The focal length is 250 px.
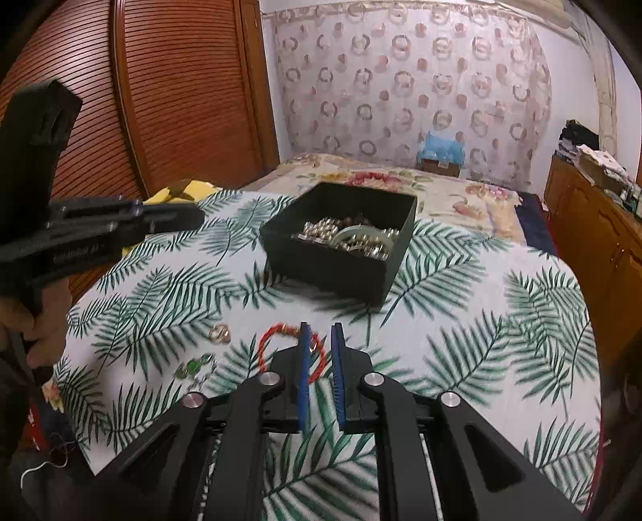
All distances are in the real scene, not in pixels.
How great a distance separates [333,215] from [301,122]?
2.111 m

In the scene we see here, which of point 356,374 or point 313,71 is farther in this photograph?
point 313,71

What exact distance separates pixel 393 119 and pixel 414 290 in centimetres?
195.8

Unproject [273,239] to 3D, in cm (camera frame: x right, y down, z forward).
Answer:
(-4.4, -3.0, 23.1)

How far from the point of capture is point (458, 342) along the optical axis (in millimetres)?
180

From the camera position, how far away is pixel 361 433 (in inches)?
2.68

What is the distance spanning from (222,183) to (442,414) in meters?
1.268

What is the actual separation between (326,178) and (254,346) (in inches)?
44.47

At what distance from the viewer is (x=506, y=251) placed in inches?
9.98

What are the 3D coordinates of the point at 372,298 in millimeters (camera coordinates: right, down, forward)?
(47, 24, 215)

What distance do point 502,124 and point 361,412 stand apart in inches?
84.22

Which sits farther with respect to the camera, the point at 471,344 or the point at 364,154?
the point at 364,154

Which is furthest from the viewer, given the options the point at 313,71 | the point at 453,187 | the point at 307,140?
the point at 307,140

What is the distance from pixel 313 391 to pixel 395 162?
2100 millimetres

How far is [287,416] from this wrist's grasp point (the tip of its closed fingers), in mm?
65

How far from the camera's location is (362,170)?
1246 mm

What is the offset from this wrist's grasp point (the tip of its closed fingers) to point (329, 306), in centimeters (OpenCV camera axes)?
(0.8, -0.3, 9.8)

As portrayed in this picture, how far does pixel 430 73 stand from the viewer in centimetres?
127.2

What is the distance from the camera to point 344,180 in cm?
118.1

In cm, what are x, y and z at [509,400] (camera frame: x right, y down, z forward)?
(14.9, 10.2, 12.9)

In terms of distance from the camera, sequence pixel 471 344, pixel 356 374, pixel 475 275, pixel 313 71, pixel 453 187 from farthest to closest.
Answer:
pixel 313 71 → pixel 453 187 → pixel 475 275 → pixel 471 344 → pixel 356 374

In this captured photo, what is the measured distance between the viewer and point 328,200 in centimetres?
31.6

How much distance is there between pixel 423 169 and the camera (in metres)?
1.606

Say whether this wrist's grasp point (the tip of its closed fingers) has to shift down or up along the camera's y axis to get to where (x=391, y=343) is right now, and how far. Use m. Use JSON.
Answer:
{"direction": "down", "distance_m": 0.023}

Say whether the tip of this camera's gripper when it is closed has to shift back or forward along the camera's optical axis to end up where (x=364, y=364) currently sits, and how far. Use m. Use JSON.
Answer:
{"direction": "back", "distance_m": 0.037}

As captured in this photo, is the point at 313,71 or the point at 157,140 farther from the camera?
the point at 313,71

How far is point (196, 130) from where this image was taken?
866mm
